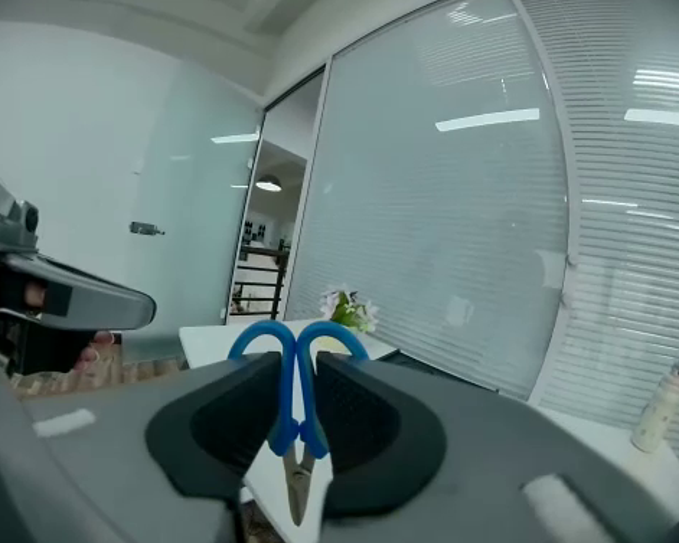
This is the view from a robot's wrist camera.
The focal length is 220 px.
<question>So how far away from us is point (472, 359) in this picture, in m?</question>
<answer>0.614 m</answer>
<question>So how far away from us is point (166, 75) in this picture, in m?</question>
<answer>0.896 m</answer>
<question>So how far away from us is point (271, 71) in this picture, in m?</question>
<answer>1.682 m</answer>
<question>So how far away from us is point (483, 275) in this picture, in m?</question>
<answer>0.611 m</answer>
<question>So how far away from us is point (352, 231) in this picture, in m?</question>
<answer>0.946 m</answer>
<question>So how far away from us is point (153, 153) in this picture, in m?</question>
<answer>1.019 m</answer>
